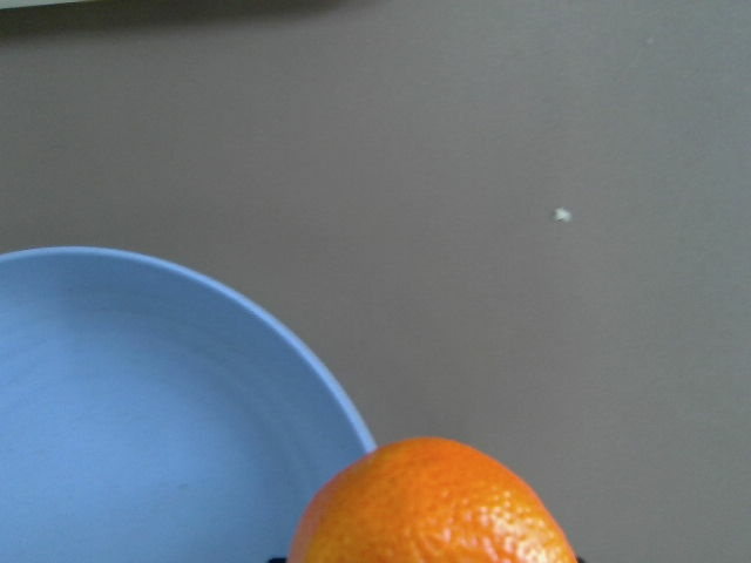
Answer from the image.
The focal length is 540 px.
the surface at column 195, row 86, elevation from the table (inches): 0.0
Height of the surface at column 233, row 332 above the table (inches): 0.7
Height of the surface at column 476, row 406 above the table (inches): 0.0
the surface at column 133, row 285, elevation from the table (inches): 0.7
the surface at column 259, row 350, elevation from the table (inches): 0.7
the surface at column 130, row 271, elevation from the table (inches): 1.0
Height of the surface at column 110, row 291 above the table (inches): 0.6
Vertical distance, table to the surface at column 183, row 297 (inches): 0.8
